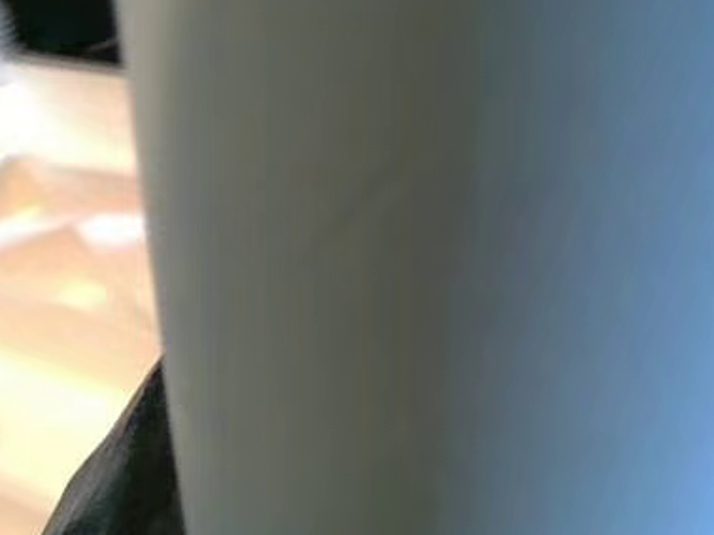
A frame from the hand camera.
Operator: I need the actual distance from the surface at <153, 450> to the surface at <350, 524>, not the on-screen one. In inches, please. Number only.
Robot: 0.8
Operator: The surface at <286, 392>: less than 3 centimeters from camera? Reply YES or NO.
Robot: NO
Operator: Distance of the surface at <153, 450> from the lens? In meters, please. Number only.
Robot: 0.067
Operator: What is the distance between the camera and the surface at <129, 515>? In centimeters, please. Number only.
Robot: 6.4
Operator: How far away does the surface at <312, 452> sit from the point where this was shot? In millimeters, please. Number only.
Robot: 55
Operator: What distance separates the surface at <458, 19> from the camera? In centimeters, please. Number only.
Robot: 4.2
